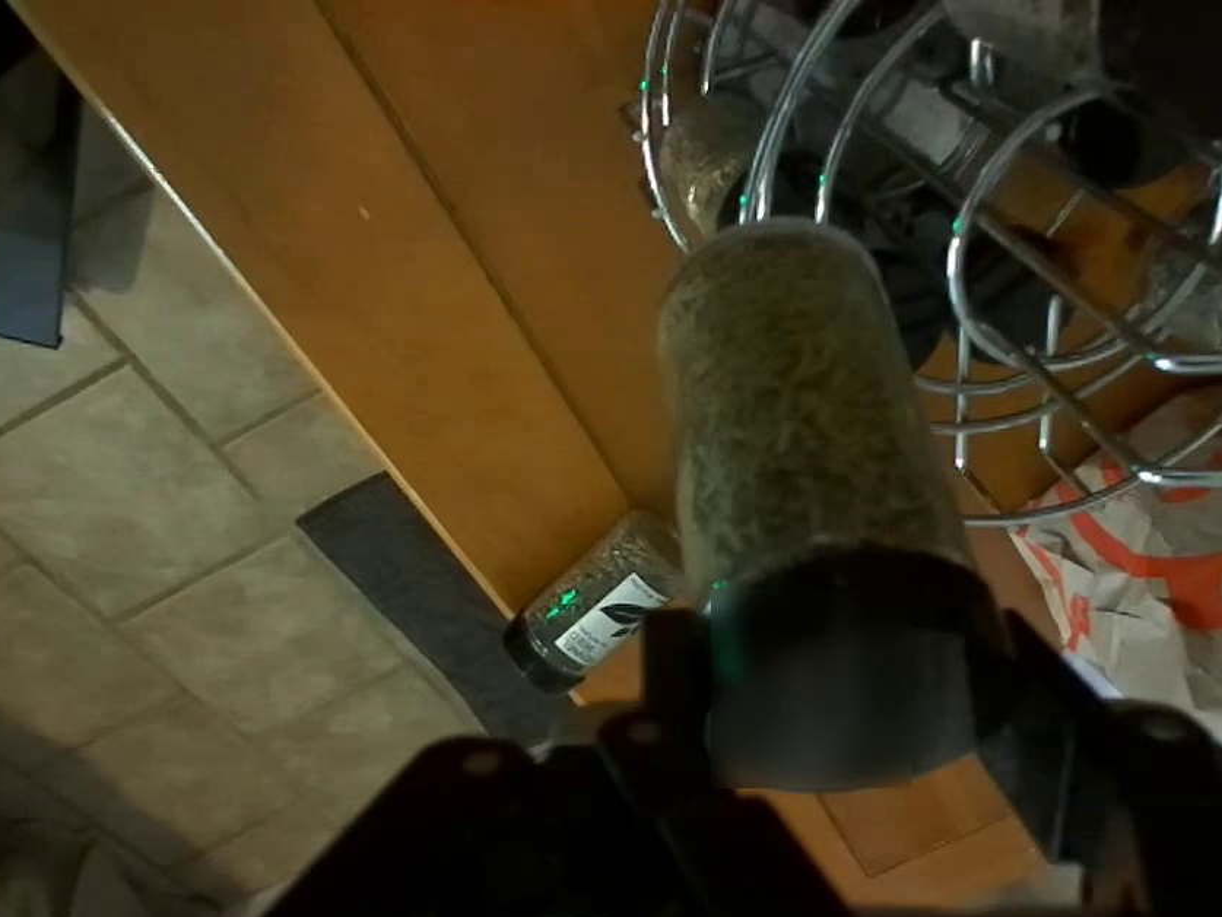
the black cap located at <854, 644> width estimate: 4.0cm
the black cap located at <854, 644> distance to camera: 14.2cm
